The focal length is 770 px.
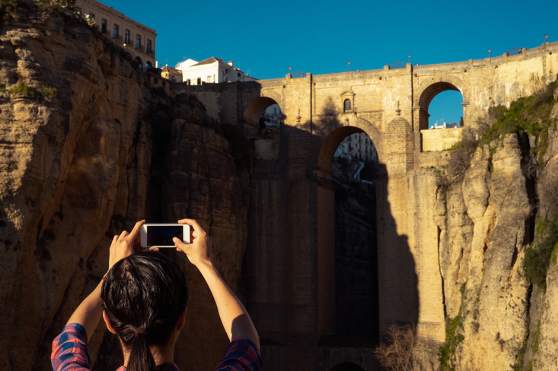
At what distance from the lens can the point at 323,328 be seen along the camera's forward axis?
4096cm

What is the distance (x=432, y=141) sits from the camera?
40744 millimetres

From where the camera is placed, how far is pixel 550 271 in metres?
32.5

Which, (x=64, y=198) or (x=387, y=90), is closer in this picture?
(x=64, y=198)

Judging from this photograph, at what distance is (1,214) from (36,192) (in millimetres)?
1606

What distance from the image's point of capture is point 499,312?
113ft

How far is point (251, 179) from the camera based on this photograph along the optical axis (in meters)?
41.6

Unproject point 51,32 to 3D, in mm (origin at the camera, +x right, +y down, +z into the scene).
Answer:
(-8395, -5665, 27589)

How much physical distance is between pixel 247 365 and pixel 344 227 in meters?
43.6

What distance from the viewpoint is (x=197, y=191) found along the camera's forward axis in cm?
3617

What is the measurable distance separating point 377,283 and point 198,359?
38.0 feet

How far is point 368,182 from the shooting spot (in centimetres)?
5484

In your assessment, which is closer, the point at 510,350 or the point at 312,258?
the point at 510,350

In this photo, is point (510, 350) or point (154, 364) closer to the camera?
point (154, 364)

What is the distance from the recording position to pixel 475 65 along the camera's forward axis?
133 feet

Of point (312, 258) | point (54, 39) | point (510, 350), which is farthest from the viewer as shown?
point (312, 258)

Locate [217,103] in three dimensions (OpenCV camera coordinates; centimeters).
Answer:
(-353, -468, 4361)

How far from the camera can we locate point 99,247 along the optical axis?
30398 millimetres

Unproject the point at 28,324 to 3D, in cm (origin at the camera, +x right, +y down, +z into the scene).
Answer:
(-857, 477, 2580)

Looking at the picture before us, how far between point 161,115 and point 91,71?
29.5ft

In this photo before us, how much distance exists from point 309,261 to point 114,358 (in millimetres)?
13502

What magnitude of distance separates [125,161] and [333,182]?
1446cm

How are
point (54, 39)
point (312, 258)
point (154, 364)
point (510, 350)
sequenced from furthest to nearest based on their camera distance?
point (312, 258) → point (510, 350) → point (54, 39) → point (154, 364)
